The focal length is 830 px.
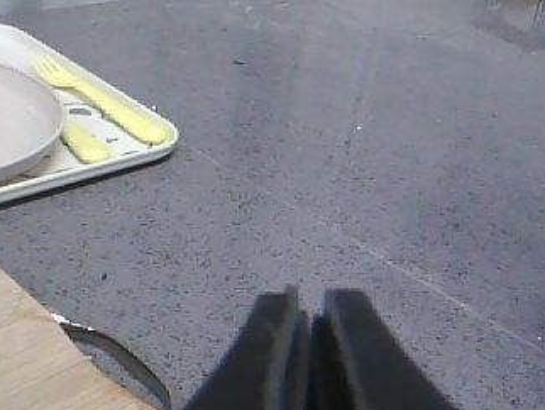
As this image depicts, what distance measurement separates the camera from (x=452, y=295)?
20.36 inches

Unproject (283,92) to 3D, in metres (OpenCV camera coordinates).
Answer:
(0.010, -0.104, 0.762)

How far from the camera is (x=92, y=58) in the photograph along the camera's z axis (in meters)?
0.755

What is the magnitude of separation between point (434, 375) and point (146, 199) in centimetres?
22.3

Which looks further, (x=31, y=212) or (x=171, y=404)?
(x=31, y=212)

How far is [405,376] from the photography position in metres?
0.095

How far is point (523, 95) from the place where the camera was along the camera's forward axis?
2.825 feet

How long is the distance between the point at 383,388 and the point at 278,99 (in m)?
0.663

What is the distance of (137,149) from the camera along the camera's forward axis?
2.001ft

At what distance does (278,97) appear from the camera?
0.748m

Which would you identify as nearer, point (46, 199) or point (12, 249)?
point (12, 249)

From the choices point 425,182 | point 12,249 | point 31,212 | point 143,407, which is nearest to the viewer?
point 143,407

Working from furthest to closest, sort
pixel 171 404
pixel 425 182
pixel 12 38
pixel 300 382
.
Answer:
pixel 12 38, pixel 425 182, pixel 171 404, pixel 300 382

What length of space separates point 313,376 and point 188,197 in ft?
1.486

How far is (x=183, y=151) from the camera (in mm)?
627

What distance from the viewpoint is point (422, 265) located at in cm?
54.2

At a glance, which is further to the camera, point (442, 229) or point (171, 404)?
point (442, 229)

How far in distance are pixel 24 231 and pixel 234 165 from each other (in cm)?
17.2

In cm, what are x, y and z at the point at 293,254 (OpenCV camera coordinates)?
(1.3, 3.1, 52.7)

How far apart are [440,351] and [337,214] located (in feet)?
0.473

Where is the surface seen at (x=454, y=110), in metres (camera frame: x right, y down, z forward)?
(0.176, -0.091, 0.790)

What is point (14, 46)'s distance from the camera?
2.401 feet

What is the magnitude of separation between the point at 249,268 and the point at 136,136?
0.170m
